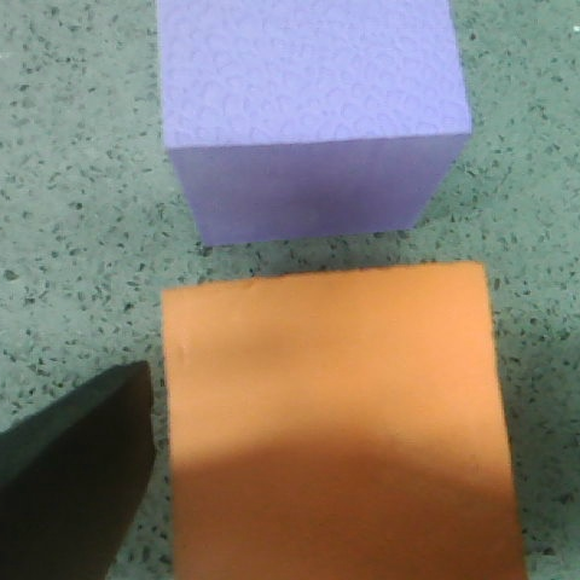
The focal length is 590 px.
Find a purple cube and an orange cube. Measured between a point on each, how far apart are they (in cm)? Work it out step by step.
Purple cube: pixel (317, 120), depth ~ 11.6 cm
Orange cube: pixel (341, 447), depth ~ 10.0 cm
Offset across the image ~ 5.9 cm
Depth offset = 11.6 - 10.0 = 1.6 cm
Straight-line distance = sqrt(offset across the image**2 + depth offset**2) = sqrt(5.9**2 + 1.6**2) = 6.1 cm
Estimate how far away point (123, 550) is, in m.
0.144
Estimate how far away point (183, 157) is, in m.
0.115
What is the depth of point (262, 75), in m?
0.117
